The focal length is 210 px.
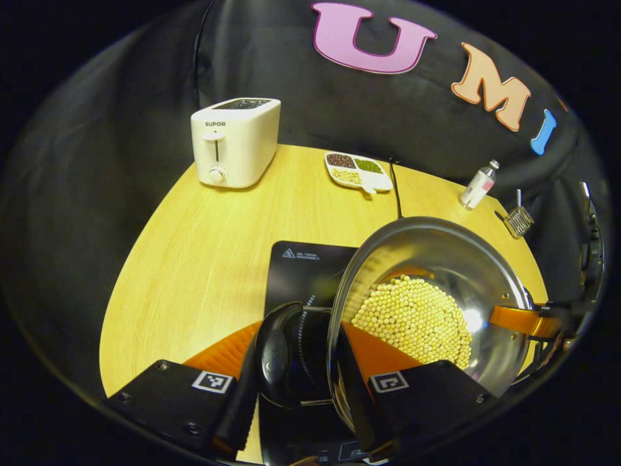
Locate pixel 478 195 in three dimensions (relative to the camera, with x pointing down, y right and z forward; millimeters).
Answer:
(-126, 487, 446)

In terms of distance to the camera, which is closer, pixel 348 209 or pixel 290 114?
pixel 348 209

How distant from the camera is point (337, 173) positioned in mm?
445

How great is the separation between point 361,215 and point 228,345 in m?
0.34

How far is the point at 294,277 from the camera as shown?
0.22 meters

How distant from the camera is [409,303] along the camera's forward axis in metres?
0.19

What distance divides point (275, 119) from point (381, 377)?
0.48 m

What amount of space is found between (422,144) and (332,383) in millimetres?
675

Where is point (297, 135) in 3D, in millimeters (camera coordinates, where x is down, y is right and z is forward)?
(-328, -37, 552)

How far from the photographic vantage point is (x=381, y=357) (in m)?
0.08

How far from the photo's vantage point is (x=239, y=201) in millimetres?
359

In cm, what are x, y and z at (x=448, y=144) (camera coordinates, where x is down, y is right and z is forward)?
(-31.8, 43.7, 49.1)

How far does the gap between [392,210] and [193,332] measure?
1.407ft

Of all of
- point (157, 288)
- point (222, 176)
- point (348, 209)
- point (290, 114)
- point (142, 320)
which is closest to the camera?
point (142, 320)

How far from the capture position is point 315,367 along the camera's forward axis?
142mm

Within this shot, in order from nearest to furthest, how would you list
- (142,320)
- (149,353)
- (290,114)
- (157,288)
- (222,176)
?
(149,353)
(142,320)
(157,288)
(222,176)
(290,114)

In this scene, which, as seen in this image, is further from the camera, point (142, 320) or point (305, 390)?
point (142, 320)

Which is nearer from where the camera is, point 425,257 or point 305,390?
point 305,390

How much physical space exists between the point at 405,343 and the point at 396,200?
1.205 ft

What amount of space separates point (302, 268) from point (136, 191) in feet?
1.64

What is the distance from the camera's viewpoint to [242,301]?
0.24m

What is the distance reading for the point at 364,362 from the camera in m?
0.08

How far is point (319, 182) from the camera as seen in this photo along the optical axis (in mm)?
436
